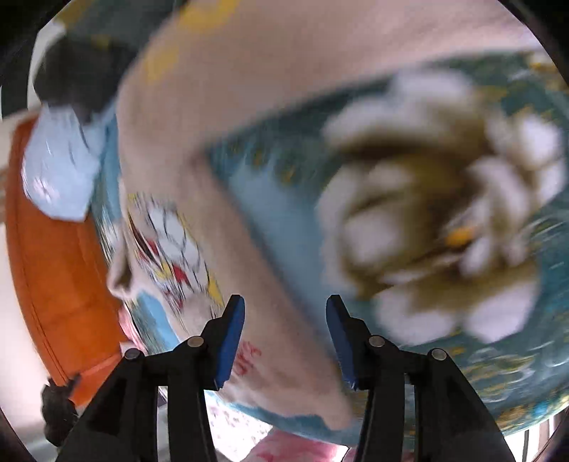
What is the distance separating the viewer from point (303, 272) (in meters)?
0.15

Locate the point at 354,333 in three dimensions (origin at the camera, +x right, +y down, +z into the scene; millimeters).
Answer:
(30, 39, 85)

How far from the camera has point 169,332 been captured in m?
0.42

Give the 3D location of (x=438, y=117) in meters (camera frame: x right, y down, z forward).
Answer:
(0.074, -0.061, 0.072)

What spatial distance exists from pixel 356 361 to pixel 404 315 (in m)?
0.06

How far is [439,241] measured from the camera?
90mm

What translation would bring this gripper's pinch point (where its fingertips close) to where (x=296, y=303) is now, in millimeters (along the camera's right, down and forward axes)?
(8, 8, 31)

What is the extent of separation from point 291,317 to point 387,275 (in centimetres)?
8.5

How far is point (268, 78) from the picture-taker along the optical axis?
4.46 inches

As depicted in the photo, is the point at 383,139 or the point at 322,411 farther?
the point at 322,411

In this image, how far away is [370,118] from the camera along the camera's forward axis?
3.63 inches

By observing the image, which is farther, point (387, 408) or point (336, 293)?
point (336, 293)

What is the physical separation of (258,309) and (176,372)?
0.410ft

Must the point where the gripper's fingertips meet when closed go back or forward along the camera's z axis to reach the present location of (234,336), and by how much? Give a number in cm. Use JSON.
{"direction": "back", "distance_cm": 3.0}

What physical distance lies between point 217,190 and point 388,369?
168 mm

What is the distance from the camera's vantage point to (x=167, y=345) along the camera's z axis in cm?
48.7

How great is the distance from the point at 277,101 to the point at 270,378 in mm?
261

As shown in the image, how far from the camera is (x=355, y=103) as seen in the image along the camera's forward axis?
0.09m

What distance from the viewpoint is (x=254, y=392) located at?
0.821ft

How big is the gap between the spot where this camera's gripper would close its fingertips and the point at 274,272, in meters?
0.04

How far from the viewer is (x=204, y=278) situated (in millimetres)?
218

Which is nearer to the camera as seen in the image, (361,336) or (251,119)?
(361,336)

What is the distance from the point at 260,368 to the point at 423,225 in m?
0.22

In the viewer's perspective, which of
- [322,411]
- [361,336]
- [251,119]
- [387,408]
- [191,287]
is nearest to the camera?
[387,408]

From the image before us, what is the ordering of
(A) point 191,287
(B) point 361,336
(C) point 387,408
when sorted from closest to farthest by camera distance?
1. (C) point 387,408
2. (B) point 361,336
3. (A) point 191,287

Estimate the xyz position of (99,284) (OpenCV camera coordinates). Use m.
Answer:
(-0.865, 0.191, 0.735)

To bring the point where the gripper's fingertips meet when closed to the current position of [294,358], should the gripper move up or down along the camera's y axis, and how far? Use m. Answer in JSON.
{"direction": "down", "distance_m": 0.068}
